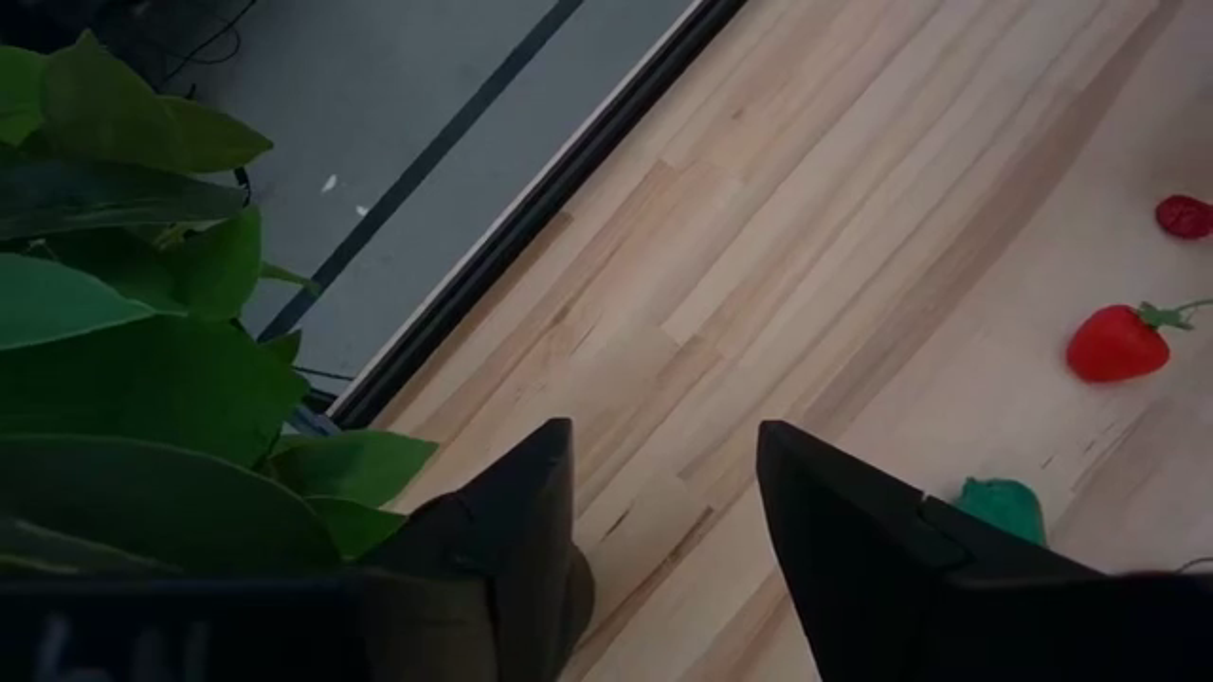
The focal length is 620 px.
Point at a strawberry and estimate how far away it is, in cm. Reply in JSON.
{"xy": [1119, 351], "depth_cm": 32.9}
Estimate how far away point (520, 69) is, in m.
1.64
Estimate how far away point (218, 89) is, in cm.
194.6
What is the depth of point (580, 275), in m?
0.47
